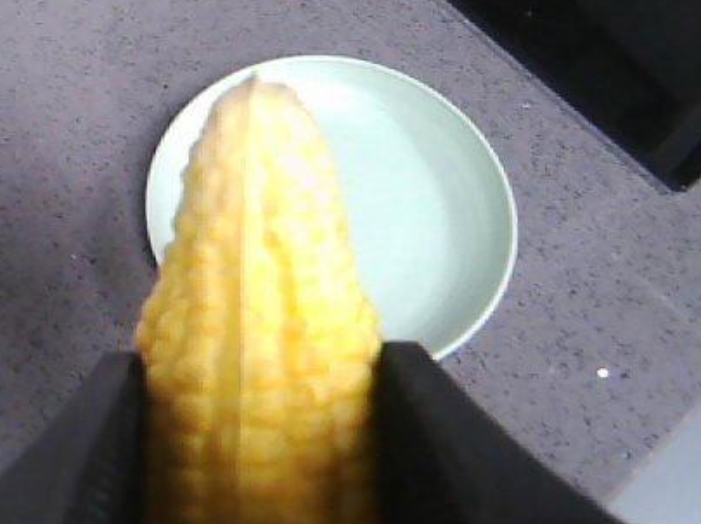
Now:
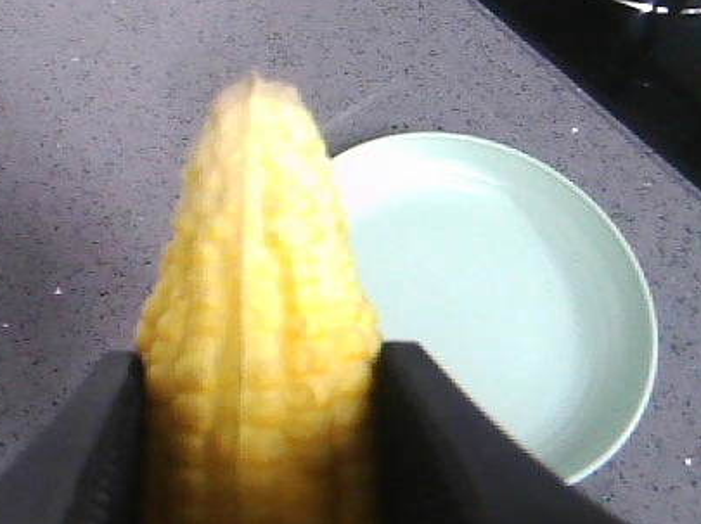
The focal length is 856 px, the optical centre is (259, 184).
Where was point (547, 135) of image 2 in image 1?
[434, 62]
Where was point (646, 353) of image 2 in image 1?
[506, 250]
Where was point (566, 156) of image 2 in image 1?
[451, 81]
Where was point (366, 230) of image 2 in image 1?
hidden
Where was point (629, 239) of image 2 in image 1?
[505, 155]
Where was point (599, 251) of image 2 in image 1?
[471, 162]
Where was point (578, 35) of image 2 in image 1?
out of view
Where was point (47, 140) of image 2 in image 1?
out of view
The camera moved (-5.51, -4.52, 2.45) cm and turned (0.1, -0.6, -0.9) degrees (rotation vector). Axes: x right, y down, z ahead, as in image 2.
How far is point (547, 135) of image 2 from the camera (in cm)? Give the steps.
In image 1: (434, 62)
Lens distortion: small
With the camera's turn undone = (434, 62) rotated by (-0.1, 0.6, 0.9) degrees = (445, 66)
Parallax in x = 445 - 547 = -102 px
Pixels from centre = 445 - 259 = 186 px
Depth = (focal length * move right - pixels from centre * move ahead) / parallax = (856 * (-5.51) - 186 * 2.45) / (-102) = (-4716.56 - 455.7) / (-102) = -5172.26 / (-102) = 50.7 cm
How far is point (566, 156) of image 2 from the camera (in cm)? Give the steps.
In image 1: (451, 81)
Lens distortion: small
With the camera's turn undone = (451, 81) rotated by (-0.1, 0.6, 0.9) degrees = (462, 85)
Parallax in x = 462 - 566 = -104 px
Pixels from centre = 462 - 259 = 203 px
Depth = (focal length * move right - pixels from centre * move ahead) / parallax = (856 * (-5.51) - 203 * 2.45) / (-104) = (-4716.56 - 497.35) / (-104) = -5213.91 / (-104) = 50.1 cm
